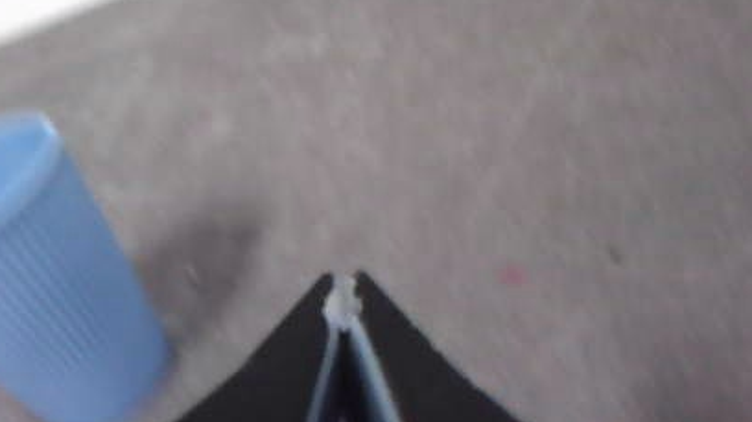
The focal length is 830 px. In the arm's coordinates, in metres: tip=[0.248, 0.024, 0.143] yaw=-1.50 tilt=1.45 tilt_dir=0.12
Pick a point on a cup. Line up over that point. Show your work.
Cup: at (17, 266)
Spot straight below the gripper: below the image
Error right in the image ≈ -0.134 m
Error up in the image ≈ 0.123 m
Image right, in the arm's axes = (cos(yaw), sin(yaw)) = (cos(-1.50), sin(-1.50)) = (0.071, -0.997)
Image up, in the arm's axes = (-sin(yaw), cos(yaw)) = (0.997, 0.071)
Move = error right × image right + error up × image up = -0.134 × (0.071, -0.997) + 0.123 × (0.997, 0.071) = (0.113, 0.142) m
Goal = tip + move = (0.248, 0.024) + (0.113, 0.142) = (0.361, 0.166) m
Distance to move = √(0.113² + 0.142²) = 0.181 m
Lined up before the move (within 0.02 m)? 0.181 ≥ 0.02, so no
